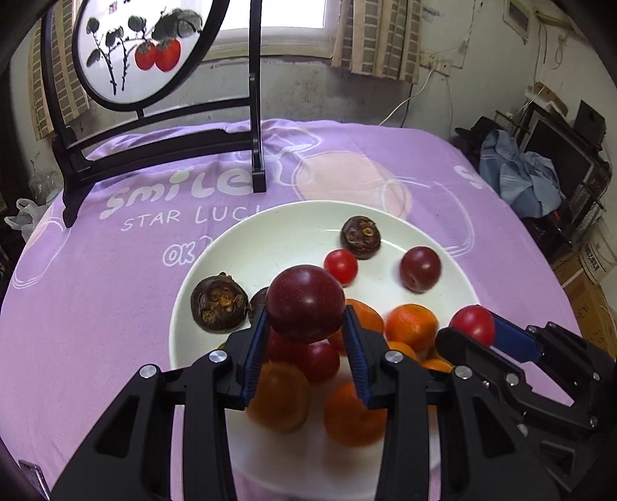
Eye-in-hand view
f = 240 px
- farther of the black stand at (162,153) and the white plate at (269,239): The black stand
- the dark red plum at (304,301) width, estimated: 4cm
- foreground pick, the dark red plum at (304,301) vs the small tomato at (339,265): The dark red plum
